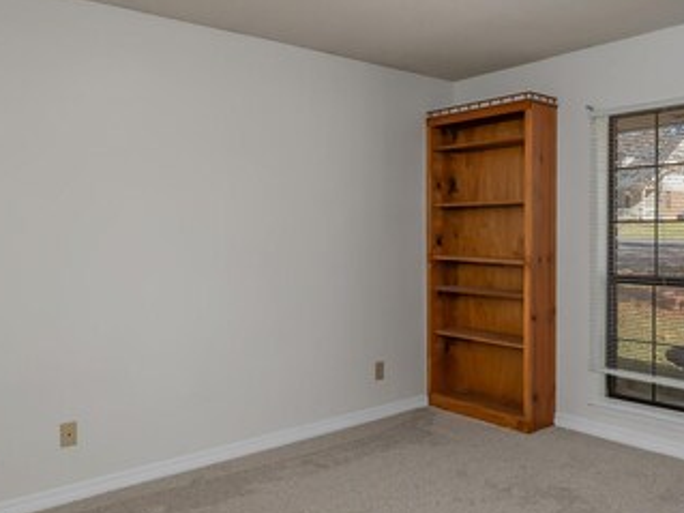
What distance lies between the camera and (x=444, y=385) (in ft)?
16.0

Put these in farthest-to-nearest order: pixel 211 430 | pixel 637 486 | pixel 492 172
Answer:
pixel 492 172 → pixel 211 430 → pixel 637 486

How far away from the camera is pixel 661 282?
3.68m

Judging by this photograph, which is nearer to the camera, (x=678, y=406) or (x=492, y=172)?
(x=678, y=406)

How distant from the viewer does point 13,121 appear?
3.22 m

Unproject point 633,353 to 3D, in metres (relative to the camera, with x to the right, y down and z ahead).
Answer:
(1.79, 0.59, 3.86)

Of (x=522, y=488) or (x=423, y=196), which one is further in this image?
(x=423, y=196)

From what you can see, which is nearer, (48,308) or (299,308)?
(48,308)

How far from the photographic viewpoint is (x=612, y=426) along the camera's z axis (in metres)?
3.92

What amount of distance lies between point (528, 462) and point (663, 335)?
110cm

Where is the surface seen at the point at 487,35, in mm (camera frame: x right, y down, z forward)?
(864, -1298, 3768)

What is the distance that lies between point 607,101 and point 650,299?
1.23 metres

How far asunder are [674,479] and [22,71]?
376cm

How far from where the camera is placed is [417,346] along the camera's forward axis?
4826mm

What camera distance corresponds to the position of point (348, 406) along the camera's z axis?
4435 mm

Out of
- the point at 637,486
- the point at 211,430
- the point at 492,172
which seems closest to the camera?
the point at 637,486

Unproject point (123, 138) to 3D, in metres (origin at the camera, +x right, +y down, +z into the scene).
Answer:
(-1.10, -0.61, 3.53)

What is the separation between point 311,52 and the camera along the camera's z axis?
4203 millimetres

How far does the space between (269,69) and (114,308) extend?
1639 millimetres

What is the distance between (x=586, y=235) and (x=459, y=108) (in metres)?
1.23

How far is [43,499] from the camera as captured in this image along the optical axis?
3332mm

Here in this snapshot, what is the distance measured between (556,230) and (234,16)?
2.37m

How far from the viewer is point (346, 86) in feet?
14.4
